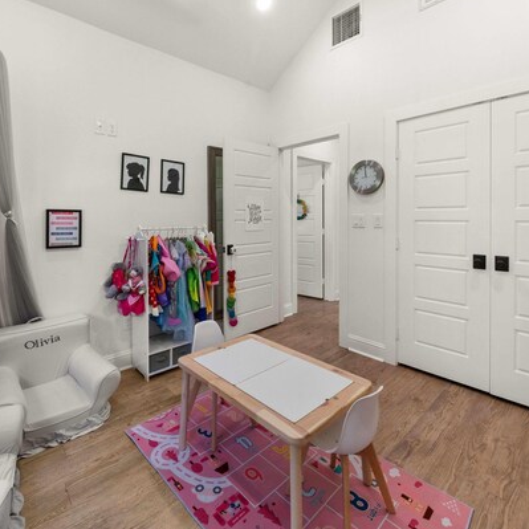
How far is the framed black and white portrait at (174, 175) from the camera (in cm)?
322.1
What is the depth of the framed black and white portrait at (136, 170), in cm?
296.1
